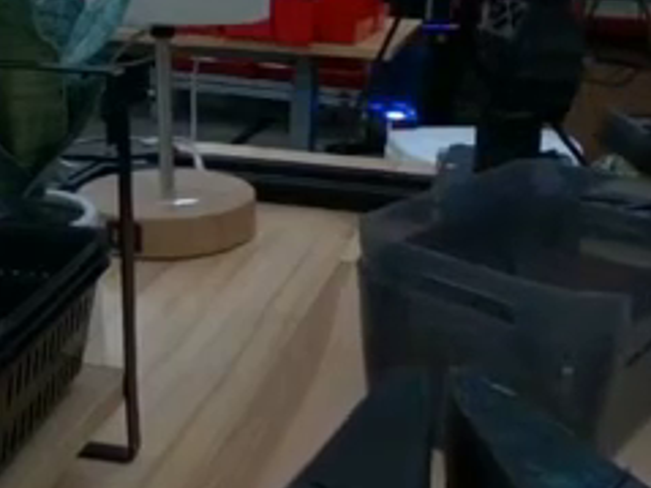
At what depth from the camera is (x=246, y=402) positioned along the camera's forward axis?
475 millimetres

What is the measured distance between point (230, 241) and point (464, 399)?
0.608 meters

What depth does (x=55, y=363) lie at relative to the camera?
35.6 centimetres

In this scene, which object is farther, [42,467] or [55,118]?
[55,118]

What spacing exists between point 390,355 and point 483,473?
1.177 feet

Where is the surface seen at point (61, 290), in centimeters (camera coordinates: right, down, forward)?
(-10.1, 1.8, 34.5)

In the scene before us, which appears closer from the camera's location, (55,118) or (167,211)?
(55,118)

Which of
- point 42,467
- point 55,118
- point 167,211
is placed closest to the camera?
point 42,467

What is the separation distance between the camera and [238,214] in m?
0.701

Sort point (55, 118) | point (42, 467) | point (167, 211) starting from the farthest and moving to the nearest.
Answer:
point (167, 211), point (55, 118), point (42, 467)

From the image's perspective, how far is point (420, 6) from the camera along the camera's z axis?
3.077 meters

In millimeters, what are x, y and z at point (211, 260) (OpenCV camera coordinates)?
(-85, 13, 665)

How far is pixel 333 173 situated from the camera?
0.848 meters

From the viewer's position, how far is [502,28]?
69.2cm

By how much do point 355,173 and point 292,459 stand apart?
455 millimetres

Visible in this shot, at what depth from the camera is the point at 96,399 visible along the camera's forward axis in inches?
15.38

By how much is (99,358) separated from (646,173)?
31.7 centimetres

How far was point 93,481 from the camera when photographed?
0.401 m

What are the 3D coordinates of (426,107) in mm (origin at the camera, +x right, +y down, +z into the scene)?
(344, -459, 2985)

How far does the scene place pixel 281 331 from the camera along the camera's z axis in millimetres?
558

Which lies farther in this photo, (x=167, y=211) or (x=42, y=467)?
(x=167, y=211)

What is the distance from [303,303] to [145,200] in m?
0.174
